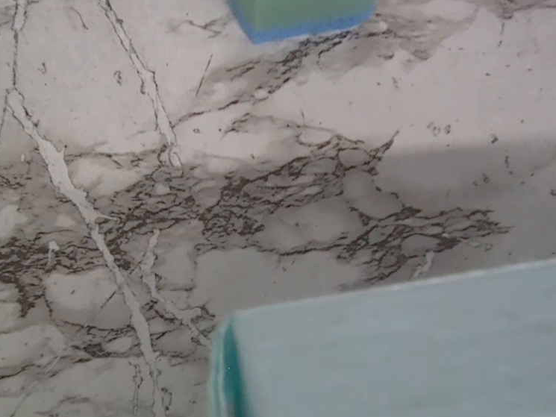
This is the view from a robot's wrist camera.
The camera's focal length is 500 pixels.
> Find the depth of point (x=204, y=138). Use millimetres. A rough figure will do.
218
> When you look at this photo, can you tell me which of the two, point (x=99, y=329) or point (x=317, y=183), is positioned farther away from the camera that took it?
point (x=317, y=183)
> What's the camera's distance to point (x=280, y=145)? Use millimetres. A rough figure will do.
221
